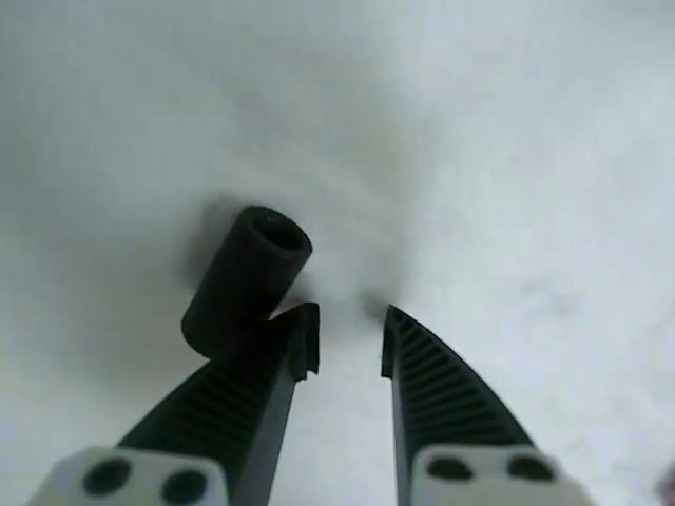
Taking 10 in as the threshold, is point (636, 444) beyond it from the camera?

no

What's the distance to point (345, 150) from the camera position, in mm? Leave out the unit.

108

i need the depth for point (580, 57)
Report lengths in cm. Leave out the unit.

9.8

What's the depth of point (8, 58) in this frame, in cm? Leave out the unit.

9.8

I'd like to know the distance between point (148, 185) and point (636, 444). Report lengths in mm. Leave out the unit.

164

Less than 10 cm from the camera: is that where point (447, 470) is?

yes

